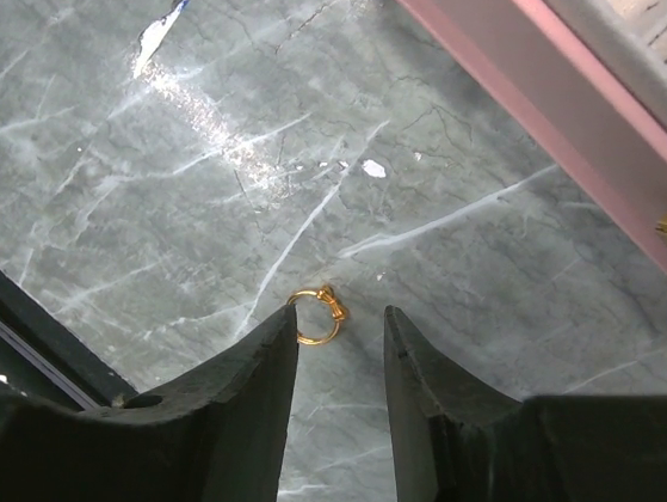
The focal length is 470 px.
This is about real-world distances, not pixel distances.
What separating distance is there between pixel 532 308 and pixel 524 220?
0.104 feet

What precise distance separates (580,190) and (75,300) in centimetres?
19.4

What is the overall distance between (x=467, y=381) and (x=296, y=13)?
0.13 meters

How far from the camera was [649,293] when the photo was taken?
0.504 feet

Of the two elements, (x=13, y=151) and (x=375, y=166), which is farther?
(x=13, y=151)

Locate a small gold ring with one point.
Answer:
(319, 314)

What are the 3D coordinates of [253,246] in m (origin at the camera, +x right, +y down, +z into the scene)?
(-0.029, -0.001, 0.174)

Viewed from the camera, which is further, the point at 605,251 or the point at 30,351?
the point at 30,351

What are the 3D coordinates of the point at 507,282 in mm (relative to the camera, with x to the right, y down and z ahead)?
(61, 11, 161)

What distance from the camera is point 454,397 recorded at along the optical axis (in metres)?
0.08

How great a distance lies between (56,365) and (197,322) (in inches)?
3.11

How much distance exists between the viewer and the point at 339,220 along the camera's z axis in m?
0.17

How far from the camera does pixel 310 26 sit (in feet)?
0.51

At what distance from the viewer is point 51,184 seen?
18.3 centimetres

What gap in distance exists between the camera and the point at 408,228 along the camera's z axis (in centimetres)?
16.3

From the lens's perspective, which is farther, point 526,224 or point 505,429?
point 526,224

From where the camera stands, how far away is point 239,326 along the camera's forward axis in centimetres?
18.3

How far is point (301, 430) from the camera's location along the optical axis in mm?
188
